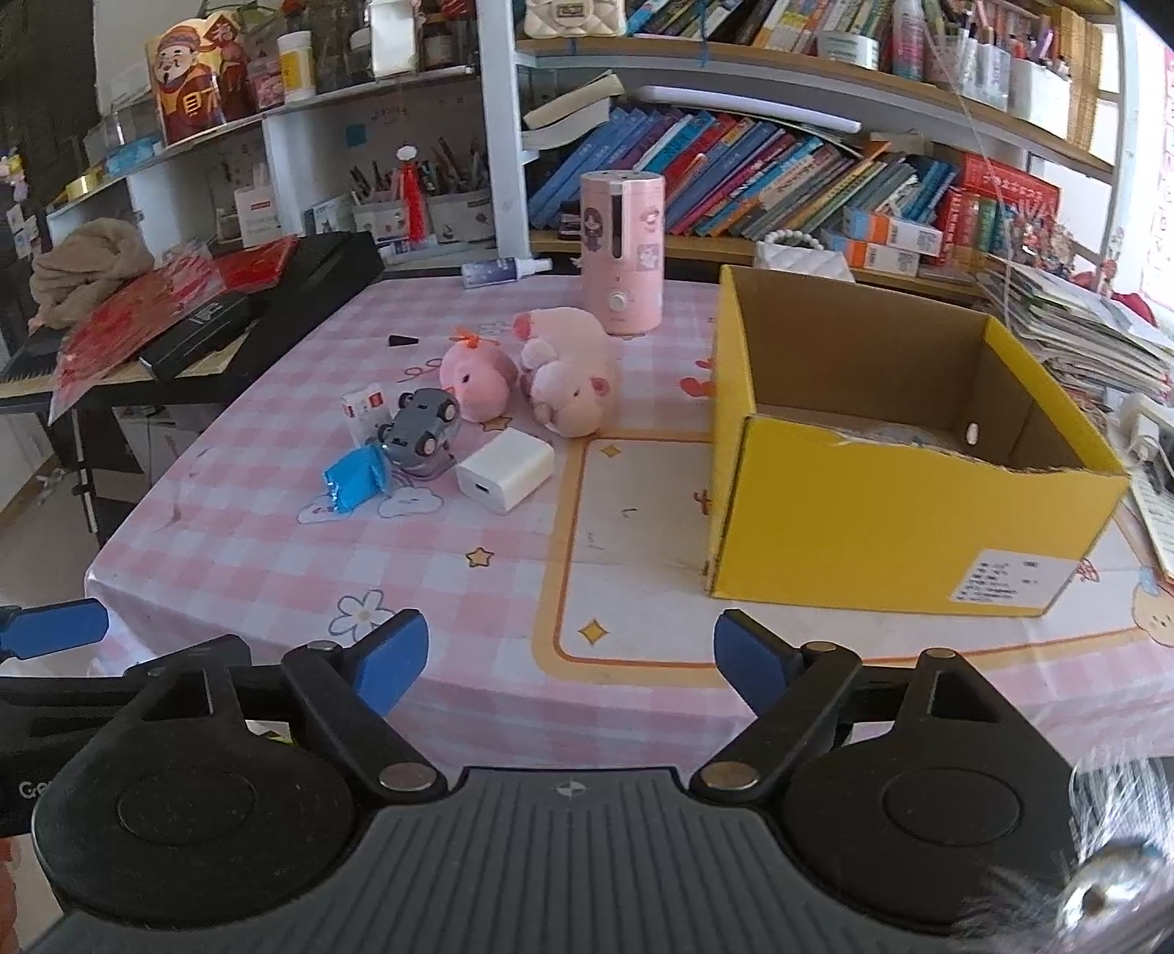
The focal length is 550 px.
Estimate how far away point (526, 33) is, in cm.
50.6
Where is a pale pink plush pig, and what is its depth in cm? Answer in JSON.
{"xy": [569, 362], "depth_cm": 38.2}
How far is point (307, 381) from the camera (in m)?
0.51
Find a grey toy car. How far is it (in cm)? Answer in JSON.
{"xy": [425, 422], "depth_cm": 35.8}
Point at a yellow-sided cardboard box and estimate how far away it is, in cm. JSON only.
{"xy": [829, 511], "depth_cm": 23.2}
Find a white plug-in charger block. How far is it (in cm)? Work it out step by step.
Location: (515, 461)
Opposite edges: (471, 497), (541, 439)
Size in pixels = √((541 - 471)² + (497 - 439)²) = 91 px
Physical size ≈ 5.9 cm
Depth = focal length × physical size / size in pixels = 550 × 5.9 / 91 = 35.7 cm
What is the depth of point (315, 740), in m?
0.07
